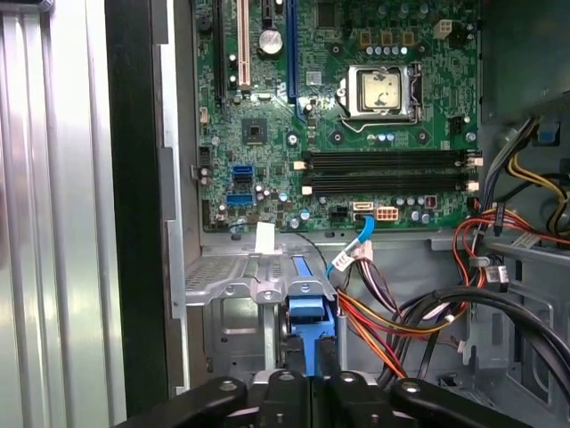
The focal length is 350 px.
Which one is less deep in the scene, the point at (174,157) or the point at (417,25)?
The point at (174,157).
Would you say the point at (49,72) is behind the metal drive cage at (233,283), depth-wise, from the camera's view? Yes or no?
Yes.
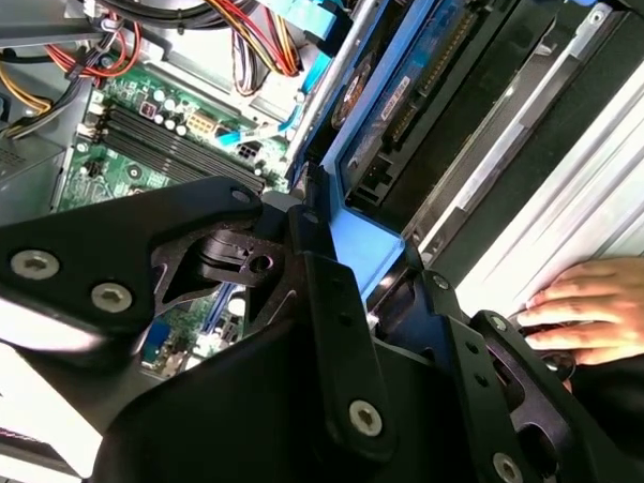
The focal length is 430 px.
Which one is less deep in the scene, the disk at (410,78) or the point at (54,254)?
The point at (54,254).
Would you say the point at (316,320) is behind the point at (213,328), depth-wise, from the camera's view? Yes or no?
No.
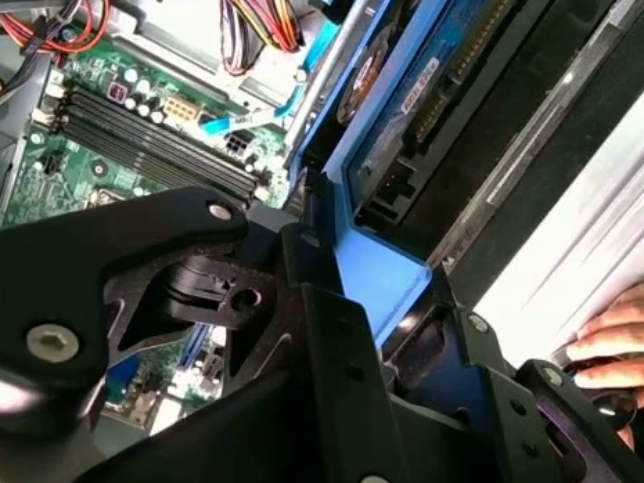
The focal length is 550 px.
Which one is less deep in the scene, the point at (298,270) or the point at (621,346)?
The point at (298,270).
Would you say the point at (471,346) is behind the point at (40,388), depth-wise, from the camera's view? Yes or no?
Yes.
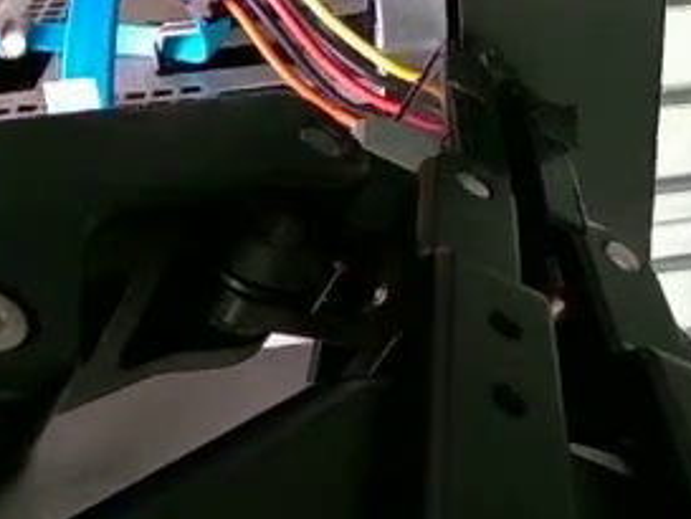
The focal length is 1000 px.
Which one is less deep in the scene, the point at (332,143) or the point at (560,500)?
The point at (560,500).
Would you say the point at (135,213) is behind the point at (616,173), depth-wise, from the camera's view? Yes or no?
No.
